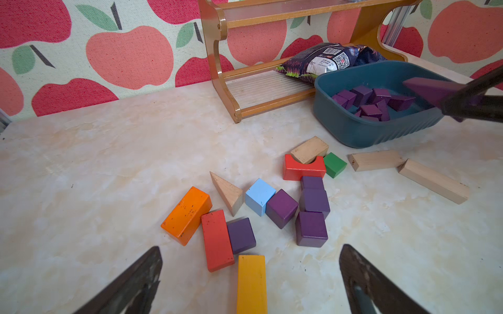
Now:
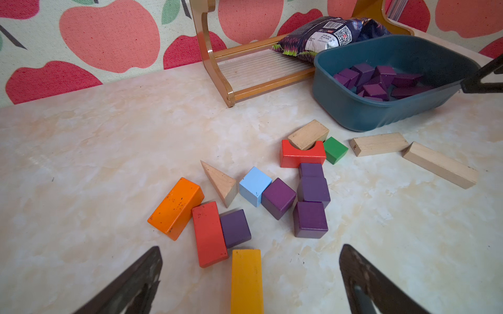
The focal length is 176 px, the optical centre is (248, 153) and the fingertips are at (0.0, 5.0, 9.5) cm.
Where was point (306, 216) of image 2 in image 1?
[307, 225]
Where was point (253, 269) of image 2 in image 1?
[257, 273]
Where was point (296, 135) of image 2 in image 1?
[298, 150]
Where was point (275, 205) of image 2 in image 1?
[279, 215]
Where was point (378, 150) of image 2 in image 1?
[375, 165]
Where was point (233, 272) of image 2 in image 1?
[239, 276]
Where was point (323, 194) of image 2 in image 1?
[323, 205]
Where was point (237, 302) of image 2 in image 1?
[243, 304]
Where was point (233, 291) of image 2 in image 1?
[239, 294]
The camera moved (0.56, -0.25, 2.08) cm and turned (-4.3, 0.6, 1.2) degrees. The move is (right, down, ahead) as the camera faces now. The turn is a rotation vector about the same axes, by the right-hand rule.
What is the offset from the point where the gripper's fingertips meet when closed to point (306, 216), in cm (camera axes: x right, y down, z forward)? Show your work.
Match in image 1: (307, 225)
Lens distortion: small
Corrected for the turn = (307, 225) rotated by (4.3, -0.6, -1.2) degrees = (305, 209)
Parallax in y = 209 - 216 = -7 px, too small to triangulate
Estimated depth: about 18.9 cm
Right of the camera: about 6.3 cm
Down from the camera: about 6.4 cm
From the fingertips = (right, down, depth) - fingertips = (6.3, 6.4, 18.9) - (0.0, 5.0, 9.5) = (6.3, 1.4, 9.4) cm
Between the fingers? no
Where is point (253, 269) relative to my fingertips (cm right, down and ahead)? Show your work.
Match in image 1: (257, 273)
Lens distortion: small
Corrected for the turn = (257, 273) rotated by (4.3, -0.6, -1.2) degrees = (257, 254)
Parallax in y = 254 - 269 = -15 px
Pixels from centre = 254 - 153 = 101 px
Depth = (focal length * move down - pixels from centre * move ahead) / parallax = (176 * (-0.25) - 101 * 2.08) / (-15) = (-44 - 210.08) / (-15) = -254.08 / (-15) = 16.9 cm
Right of the camera: about 0.5 cm
Down from the camera: about 10.5 cm
From the fingertips = (right, down, depth) - fingertips = (0.5, 10.5, 16.9) - (0.0, 5.0, 9.5) = (0.5, 5.5, 7.4) cm
Between the fingers? no
